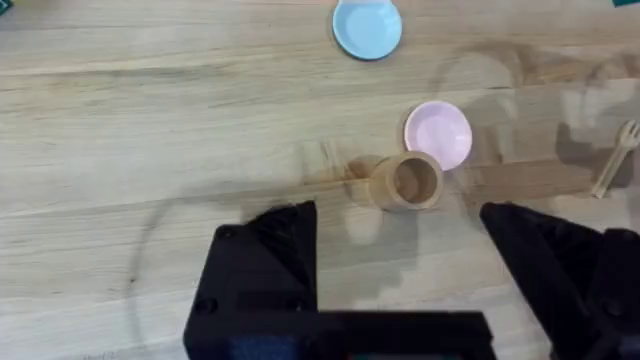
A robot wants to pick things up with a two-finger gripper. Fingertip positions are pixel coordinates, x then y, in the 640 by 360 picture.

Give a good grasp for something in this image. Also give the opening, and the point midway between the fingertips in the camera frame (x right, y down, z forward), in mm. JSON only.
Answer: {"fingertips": [[393, 147], [412, 220]], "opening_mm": 78, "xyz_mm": [88, 0, 377]}

